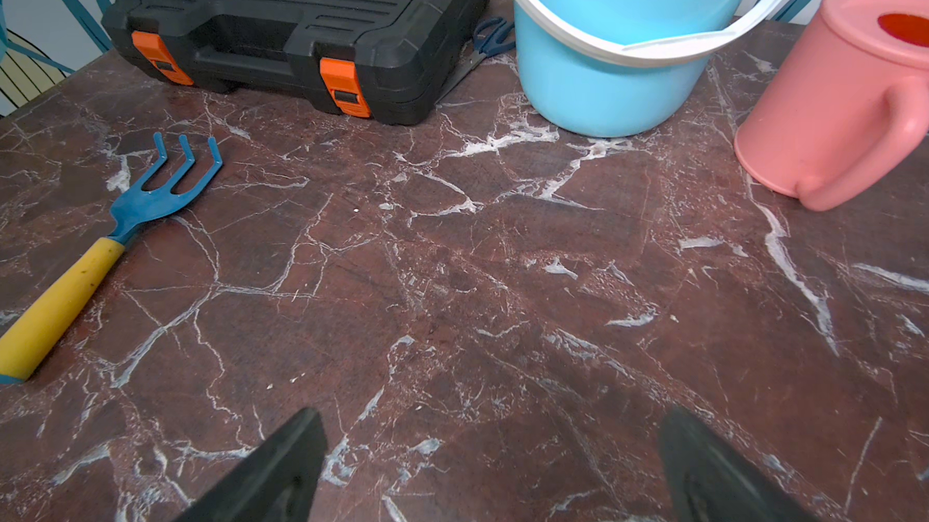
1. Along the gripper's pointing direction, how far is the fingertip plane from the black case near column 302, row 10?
13.0 in
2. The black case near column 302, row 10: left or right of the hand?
Left
